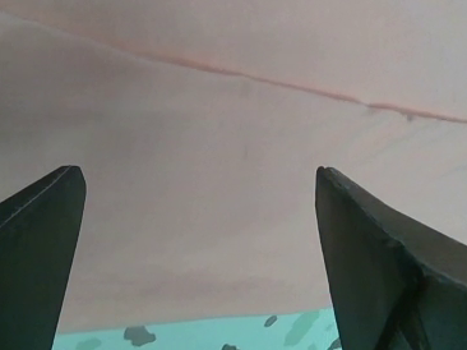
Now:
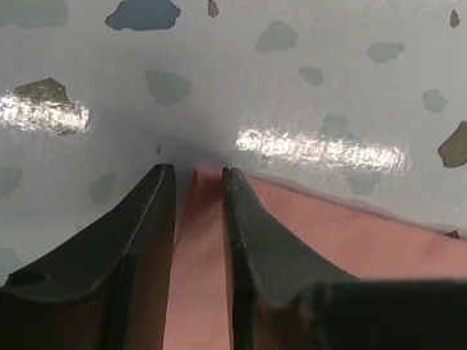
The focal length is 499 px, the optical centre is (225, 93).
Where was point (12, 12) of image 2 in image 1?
out of view
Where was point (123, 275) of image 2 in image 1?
on the gripper
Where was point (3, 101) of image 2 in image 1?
out of view
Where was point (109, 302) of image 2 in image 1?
on the gripper
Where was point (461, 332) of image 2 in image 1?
on the gripper
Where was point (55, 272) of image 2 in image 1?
on the gripper
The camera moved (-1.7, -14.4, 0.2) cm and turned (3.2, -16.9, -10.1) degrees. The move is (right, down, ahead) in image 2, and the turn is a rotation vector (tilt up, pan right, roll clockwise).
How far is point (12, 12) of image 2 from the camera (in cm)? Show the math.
In image 1: out of view, so can't triangulate
Depth ~ 13.2 cm
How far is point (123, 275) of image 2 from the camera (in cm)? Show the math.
In image 1: it moves with the camera, so can't triangulate
Depth ~ 7.3 cm
